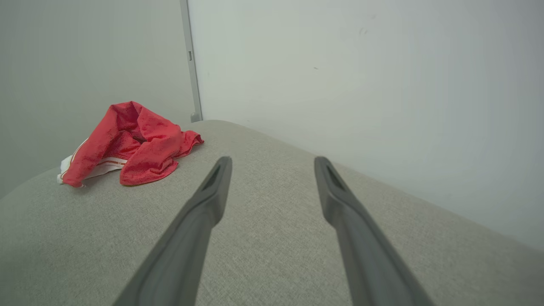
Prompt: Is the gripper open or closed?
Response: The gripper is open, with a clear gap between its two fingers.

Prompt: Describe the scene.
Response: A crumpled red and white cloth lies on a speckled, beige-grey surface, near pale, plain walls. Two dark grey gripper fingers reach in from the bottom of the view. The rest of the surface looks empty.

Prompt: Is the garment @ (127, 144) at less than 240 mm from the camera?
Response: No.

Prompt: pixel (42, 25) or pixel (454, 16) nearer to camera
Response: Pixel (454, 16).

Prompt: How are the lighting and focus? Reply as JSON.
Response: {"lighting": "soft and even", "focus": "background fairly clear, gripper fingers slightly blurry"}

